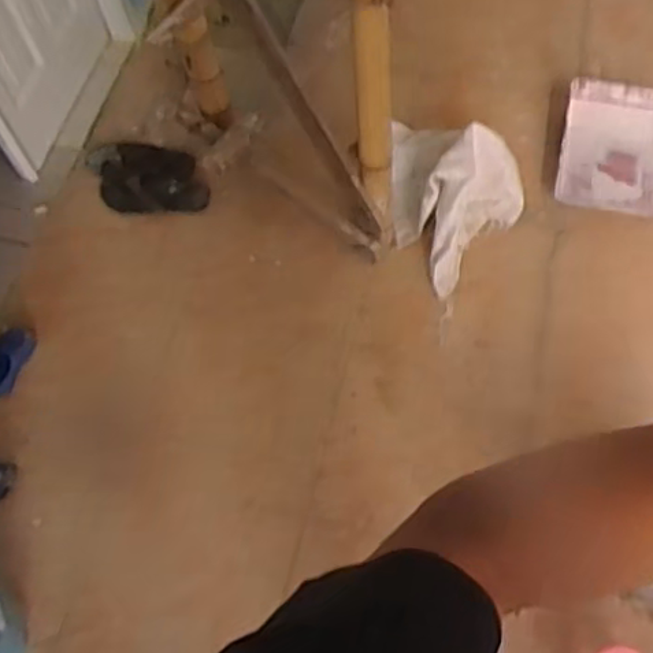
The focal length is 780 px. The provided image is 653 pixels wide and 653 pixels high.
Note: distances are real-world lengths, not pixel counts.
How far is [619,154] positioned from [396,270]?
0.663 m

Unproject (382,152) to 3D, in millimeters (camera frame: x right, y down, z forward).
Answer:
(115, -357, 1593)

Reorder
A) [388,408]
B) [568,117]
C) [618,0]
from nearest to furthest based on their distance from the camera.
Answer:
[388,408] → [568,117] → [618,0]

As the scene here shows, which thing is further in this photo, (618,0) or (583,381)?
(618,0)

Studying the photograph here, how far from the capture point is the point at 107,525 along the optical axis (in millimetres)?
1582

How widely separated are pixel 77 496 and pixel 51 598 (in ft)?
0.666

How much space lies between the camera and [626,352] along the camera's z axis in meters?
1.733

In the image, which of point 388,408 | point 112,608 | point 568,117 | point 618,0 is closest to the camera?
point 112,608

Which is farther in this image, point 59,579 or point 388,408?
point 388,408

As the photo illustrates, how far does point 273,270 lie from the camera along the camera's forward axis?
6.041 ft

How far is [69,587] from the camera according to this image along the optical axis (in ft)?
4.992

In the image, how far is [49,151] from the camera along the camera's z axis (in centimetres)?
202.0

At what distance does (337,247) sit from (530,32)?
90.9 centimetres

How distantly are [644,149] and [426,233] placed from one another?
24.03 inches

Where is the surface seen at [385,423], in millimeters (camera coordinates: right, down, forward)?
(127, 209, 1676)

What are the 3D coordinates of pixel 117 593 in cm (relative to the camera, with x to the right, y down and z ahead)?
(-39.9, 50.9, 150.3)

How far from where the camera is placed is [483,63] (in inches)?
82.58

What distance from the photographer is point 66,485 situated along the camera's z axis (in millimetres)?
1626

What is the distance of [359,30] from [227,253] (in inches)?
26.19

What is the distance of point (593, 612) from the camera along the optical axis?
1.455m

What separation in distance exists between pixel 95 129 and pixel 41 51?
0.723ft

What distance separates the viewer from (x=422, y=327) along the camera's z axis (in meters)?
1.753

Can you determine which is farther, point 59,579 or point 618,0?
point 618,0
